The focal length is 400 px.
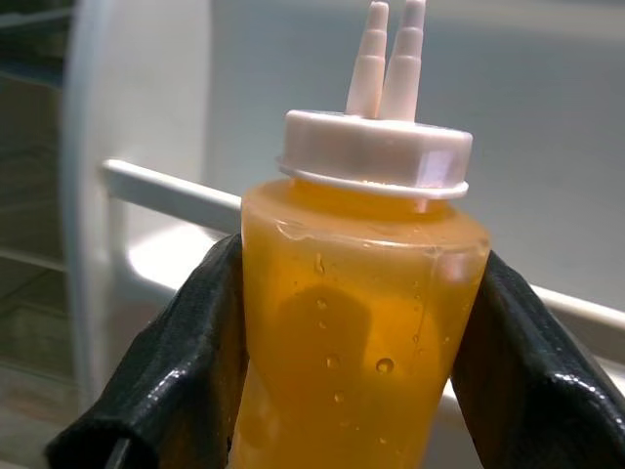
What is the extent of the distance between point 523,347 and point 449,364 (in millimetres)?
18

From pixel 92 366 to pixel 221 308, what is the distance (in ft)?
0.494

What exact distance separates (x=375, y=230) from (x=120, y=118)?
12.1cm

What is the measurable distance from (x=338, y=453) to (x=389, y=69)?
73 mm

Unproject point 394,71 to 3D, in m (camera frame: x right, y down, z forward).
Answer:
(0.014, -0.027, 0.066)

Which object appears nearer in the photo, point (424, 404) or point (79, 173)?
point (424, 404)

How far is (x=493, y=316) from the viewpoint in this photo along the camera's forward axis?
66 mm

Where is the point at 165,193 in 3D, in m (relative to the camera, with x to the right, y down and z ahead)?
(-0.057, -0.015, 0.151)

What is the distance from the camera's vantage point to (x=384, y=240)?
0.200 ft

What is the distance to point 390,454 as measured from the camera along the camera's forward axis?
0.078 m

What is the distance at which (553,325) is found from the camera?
0.063m

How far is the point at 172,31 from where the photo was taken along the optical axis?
0.148 m

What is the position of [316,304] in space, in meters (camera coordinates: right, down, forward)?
(0.001, 0.012, 0.066)

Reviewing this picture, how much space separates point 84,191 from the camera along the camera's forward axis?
0.474 feet

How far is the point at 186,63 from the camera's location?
157 mm

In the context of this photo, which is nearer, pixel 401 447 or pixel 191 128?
pixel 401 447

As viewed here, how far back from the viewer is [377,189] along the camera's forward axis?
6.3 cm

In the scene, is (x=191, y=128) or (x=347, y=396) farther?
(x=191, y=128)

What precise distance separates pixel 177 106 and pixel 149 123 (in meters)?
0.014

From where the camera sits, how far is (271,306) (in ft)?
0.230

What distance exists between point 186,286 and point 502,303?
0.181ft
